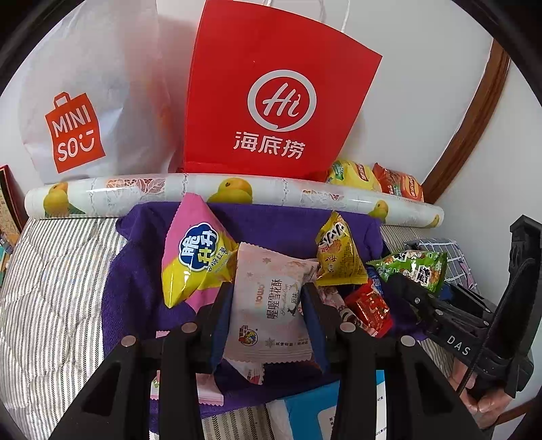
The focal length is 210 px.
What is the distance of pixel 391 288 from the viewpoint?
0.161 metres

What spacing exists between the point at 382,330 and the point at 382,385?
0.324 feet

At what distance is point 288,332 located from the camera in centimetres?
10.4

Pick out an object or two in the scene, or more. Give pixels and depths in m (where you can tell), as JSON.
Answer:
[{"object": "white Miniso bag", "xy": [91, 112]}, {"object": "red Haidilao paper bag", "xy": [271, 95], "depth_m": 0.202}, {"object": "striped bedding", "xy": [51, 288]}, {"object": "yellow packet", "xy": [339, 254], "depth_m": 0.214}, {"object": "small red packet", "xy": [369, 308], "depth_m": 0.202}, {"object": "lemon-print roll", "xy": [237, 193], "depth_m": 0.236}]

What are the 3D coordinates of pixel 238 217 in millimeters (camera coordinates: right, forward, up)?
(-34, 246, 21)

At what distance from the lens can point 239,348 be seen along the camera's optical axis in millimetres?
101

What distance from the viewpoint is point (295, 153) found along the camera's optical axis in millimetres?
272

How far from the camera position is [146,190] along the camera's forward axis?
0.202 m

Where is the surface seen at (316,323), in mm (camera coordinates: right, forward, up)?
(21, 82, -38)

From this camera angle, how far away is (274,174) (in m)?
0.296

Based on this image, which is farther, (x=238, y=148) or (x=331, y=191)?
(x=331, y=191)

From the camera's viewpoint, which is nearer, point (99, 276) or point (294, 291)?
point (294, 291)

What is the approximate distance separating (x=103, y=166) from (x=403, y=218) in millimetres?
499

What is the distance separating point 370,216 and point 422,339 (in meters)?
0.203

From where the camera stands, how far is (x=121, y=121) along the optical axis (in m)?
0.160

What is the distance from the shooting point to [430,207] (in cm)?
38.4

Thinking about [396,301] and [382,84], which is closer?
[396,301]

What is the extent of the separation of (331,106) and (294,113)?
1.97 inches
